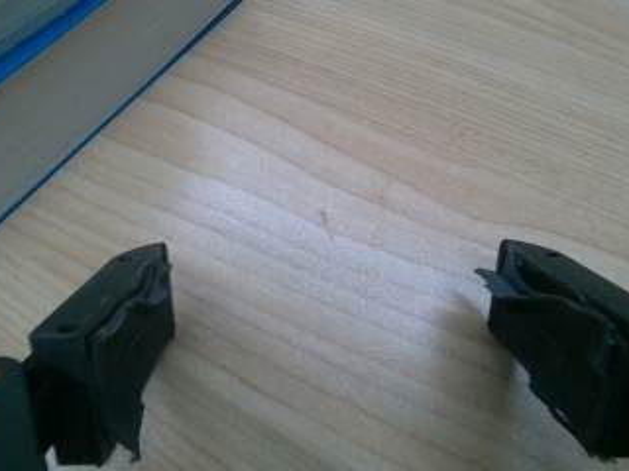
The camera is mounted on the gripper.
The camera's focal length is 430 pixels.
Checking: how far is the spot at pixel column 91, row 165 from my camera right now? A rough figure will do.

approx. 12 cm

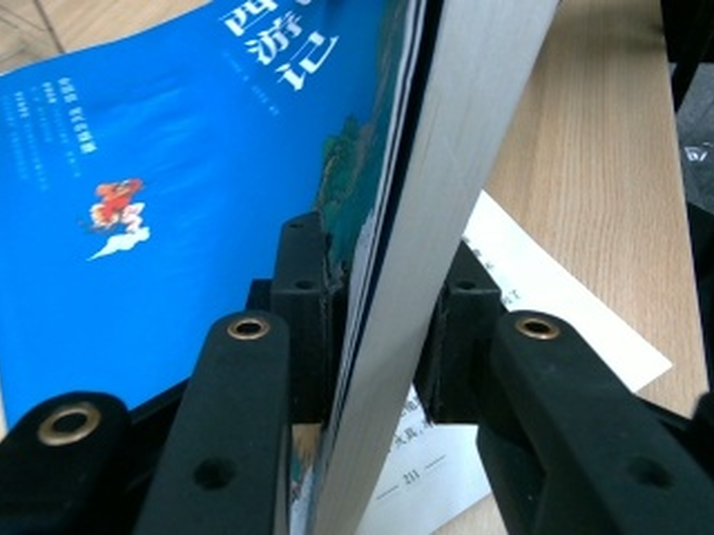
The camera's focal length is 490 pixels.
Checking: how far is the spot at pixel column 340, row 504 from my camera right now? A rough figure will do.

approx. 10 cm

